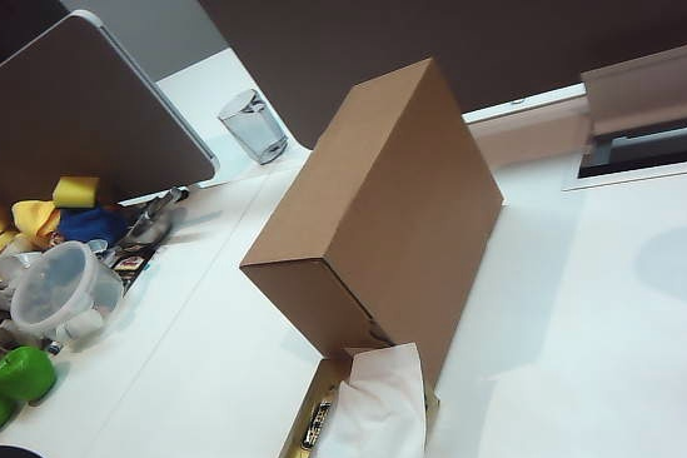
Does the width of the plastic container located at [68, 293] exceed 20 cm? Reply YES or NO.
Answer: NO
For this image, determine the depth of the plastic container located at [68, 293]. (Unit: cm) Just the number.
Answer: 95.6
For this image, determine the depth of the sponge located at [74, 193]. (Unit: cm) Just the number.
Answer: 110.5
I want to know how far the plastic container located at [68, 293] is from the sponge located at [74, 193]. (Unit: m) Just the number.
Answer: 0.252
